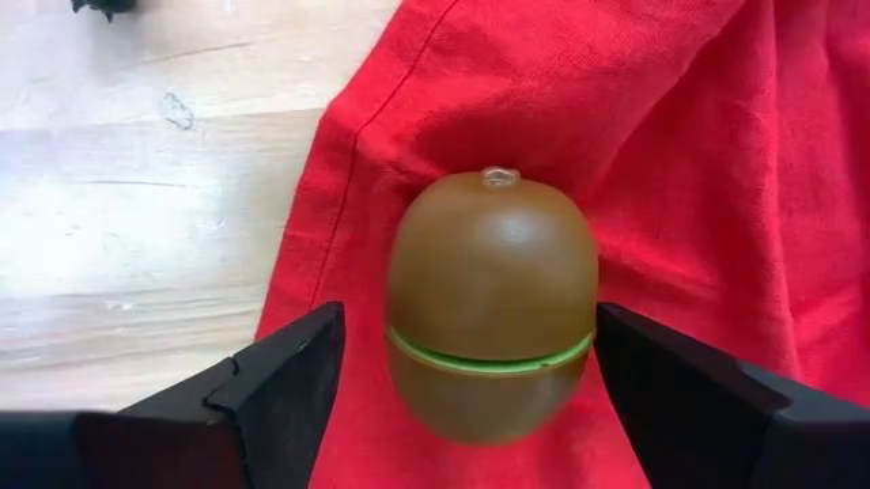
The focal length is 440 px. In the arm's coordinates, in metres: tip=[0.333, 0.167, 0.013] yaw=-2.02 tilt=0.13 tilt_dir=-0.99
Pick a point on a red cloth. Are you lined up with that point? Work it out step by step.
Red cloth: at (677, 107)
Going straight down, the gripper lands at: (478, 325)
Error right in the picture ~ 0.053 m
Error up in the picture ~ 0.053 m
Picture right, in the arm's axes = (cos(yaw), sin(yaw)) = (cos(-2.02), sin(-2.02)) = (-0.434, -0.901)
Picture up, in the arm's axes = (-sin(yaw), cos(yaw)) = (0.901, -0.434)
Move = error right * picture right + error up * picture up = 0.053 * (-0.434, -0.901) + 0.053 * (0.901, -0.434) = (0.025, -0.071) m
Goal = tip + move = (0.333, 0.167) + (0.025, -0.071) = (0.358, 0.096) m
Length of the move = sqrt(0.025**2 + (-0.071)**2) = 0.075 m
Lined up (within 0.02 m)? 0.075 >= 0.02, so no
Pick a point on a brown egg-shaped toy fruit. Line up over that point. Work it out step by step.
Brown egg-shaped toy fruit: at (494, 262)
Going straight down, the gripper lands at: (478, 325)
Error right in the picture ~ 0.000 m
Error up in the picture ~ 0.021 m
Picture right, in the arm's axes = (cos(yaw), sin(yaw)) = (cos(-2.02), sin(-2.02)) = (-0.434, -0.901)
Picture up, in the arm's axes = (-sin(yaw), cos(yaw)) = (0.901, -0.434)
Move = error right * picture right + error up * picture up = 0.000 * (-0.434, -0.901) + 0.021 * (0.901, -0.434) = (0.019, -0.009) m
Goal = tip + move = (0.333, 0.167) + (0.019, -0.009) = (0.352, 0.158) m
Length of the move = sqrt(0.019**2 + (-0.009)**2) = 0.021 m
Lined up to begin with (within 0.02 m)? 0.021 >= 0.02, so no
